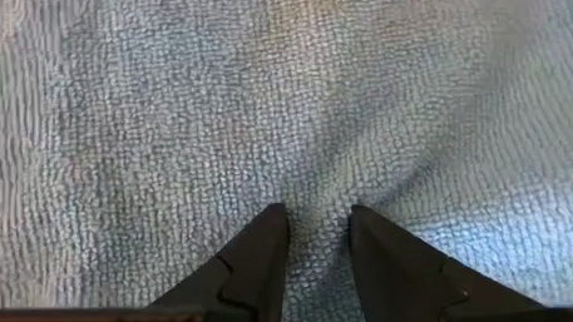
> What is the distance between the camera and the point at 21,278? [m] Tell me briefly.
About 0.094m.
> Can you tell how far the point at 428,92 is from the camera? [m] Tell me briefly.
About 0.114m from the camera.
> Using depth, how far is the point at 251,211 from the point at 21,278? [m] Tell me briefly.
Straight line: 0.056m.
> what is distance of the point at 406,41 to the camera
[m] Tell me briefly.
0.116m, roughly.
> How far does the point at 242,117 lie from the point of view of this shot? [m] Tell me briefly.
About 0.108m from the camera.
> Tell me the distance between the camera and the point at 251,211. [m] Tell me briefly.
About 0.103m from the camera.
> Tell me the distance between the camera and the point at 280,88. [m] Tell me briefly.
0.110m.
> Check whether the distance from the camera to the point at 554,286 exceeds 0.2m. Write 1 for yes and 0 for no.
0
